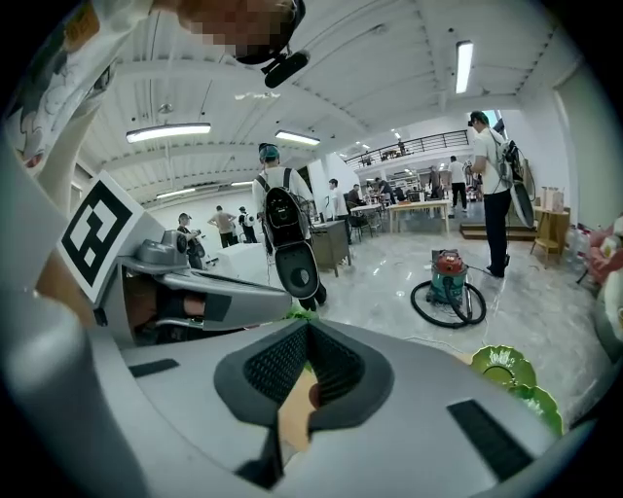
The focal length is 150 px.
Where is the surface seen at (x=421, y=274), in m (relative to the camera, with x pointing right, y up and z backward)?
(1.392, -0.353, -1.590)

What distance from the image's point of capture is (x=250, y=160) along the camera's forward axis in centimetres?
349.5

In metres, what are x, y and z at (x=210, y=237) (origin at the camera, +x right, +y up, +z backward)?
(-3.628, 0.332, -4.700)

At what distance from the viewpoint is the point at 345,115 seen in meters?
2.390

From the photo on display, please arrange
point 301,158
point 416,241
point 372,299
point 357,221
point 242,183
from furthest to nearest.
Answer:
point 242,183 > point 301,158 > point 357,221 > point 416,241 > point 372,299

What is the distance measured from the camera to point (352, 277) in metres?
2.076

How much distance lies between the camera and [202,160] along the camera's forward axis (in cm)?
268.5

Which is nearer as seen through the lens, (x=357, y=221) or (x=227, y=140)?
(x=227, y=140)

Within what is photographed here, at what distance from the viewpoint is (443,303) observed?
1.026 m

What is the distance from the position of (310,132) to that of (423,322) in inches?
155.02

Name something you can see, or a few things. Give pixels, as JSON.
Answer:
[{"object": "vacuum cleaner", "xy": [447, 283]}]

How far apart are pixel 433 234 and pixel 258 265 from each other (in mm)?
3968

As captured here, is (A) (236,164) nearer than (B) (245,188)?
Yes

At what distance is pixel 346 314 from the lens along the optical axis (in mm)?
1379

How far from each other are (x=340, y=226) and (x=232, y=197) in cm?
486.1

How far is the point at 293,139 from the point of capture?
2891 millimetres

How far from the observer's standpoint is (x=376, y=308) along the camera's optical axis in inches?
52.17

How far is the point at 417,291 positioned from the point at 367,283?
623mm
